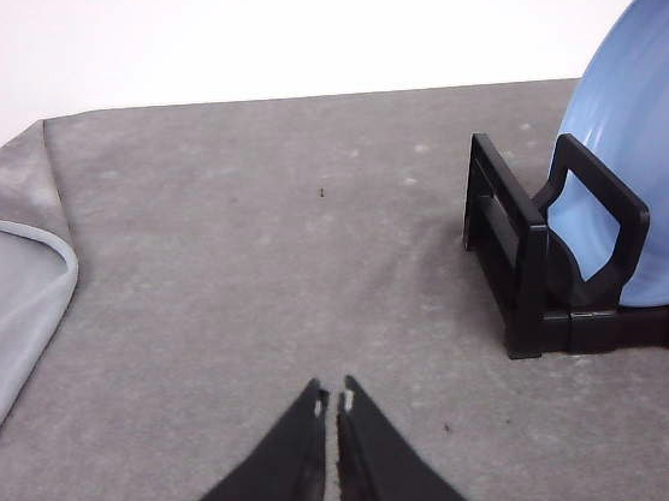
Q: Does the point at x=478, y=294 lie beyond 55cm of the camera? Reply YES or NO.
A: NO
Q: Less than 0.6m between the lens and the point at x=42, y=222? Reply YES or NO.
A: YES
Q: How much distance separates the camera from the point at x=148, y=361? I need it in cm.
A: 30.4cm
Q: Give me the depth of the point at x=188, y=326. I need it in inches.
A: 12.9in
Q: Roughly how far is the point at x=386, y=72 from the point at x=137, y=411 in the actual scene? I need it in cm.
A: 54.2cm
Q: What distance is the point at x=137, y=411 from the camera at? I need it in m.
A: 0.274m
